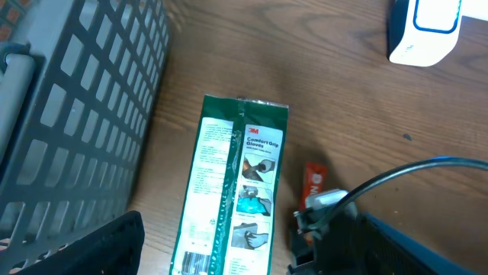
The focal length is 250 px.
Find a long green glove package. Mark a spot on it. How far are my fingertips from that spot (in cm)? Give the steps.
Where the fingertips would meet: pixel (243, 225), depth ≈ 9.5 cm
Long green glove package: pixel (224, 239), depth ≈ 34.2 cm
Forward = object depth − fingertip depth = 34.2 − 9.5 = 24.7 cm
Right of the fingertips ≈ -2.8 cm
Down from the fingertips ≈ 10.7 cm
Total distance = √(forward² + right² + down²) = √(24.7² + (-2.8)² + 10.7²) = 27.1 cm
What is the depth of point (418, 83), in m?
0.44
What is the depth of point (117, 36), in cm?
21.2
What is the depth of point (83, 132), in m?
0.19
